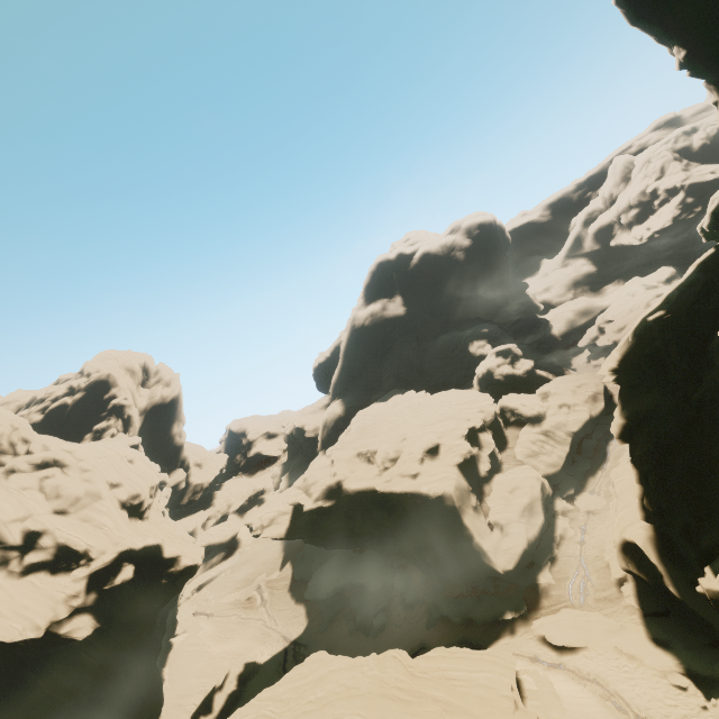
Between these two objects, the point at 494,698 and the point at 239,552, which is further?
the point at 239,552

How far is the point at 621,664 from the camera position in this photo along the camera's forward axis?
23.0 meters

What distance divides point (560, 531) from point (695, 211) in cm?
5487

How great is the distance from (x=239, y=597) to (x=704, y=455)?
6723cm

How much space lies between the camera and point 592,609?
90.4 ft

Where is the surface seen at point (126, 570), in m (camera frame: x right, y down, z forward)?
(-23.79, 21.50, 36.69)

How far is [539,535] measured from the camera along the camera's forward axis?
110 feet

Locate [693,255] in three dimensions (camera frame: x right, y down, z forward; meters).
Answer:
(62.93, -19.57, 67.69)

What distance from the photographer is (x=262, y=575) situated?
210 ft

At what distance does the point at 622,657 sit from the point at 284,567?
53496 millimetres

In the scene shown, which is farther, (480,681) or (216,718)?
(216,718)

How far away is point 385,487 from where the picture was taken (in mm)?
40594

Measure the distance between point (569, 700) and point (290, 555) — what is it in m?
53.3

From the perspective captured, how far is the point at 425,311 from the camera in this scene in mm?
76938

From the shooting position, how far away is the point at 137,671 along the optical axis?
35.3 metres

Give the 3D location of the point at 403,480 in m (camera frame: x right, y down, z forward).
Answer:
(4.99, 13.58, 40.44)

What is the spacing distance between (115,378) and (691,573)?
264 ft

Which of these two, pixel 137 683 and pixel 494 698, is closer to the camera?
pixel 494 698

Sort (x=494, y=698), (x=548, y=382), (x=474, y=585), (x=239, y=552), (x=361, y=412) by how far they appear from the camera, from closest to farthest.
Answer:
(x=494, y=698) → (x=474, y=585) → (x=548, y=382) → (x=361, y=412) → (x=239, y=552)

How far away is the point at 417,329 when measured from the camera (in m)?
75.7

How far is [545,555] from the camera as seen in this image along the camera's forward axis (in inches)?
1283

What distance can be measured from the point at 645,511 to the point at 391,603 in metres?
30.1

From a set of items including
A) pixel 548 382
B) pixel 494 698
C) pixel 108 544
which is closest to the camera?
pixel 494 698
